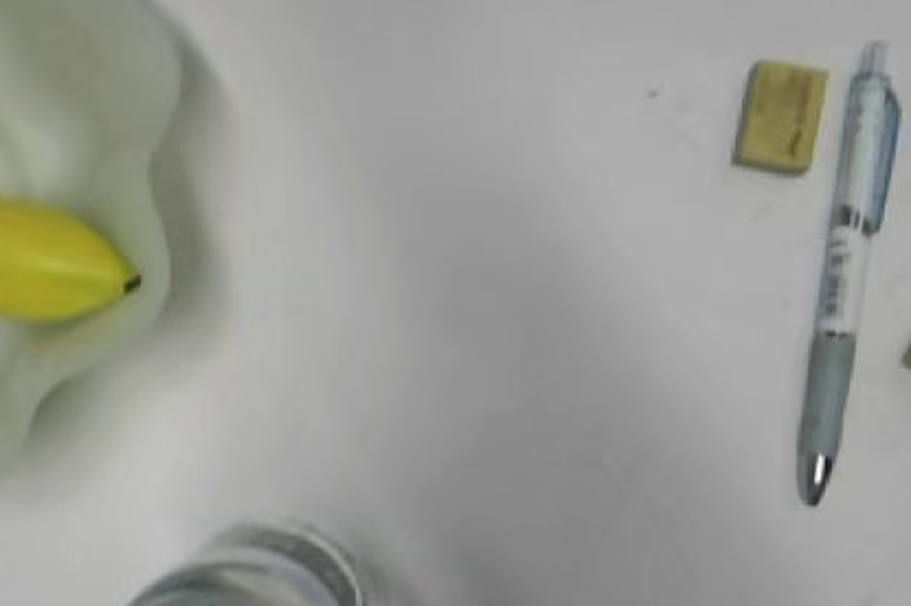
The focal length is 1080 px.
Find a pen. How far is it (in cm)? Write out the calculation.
Pixel: (841, 271)
Edge pixels: (814, 502), (882, 44)
Apparent span = sqrt((882 - 814)^2 + (502 - 44)^2) = 463 px
Real span: about 14.4 cm
Distance = focal length * real span / apparent span = 1080 * 14.4 / 463 = 33.6 cm
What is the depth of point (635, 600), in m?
0.34
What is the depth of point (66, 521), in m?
0.35
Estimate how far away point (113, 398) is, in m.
0.35
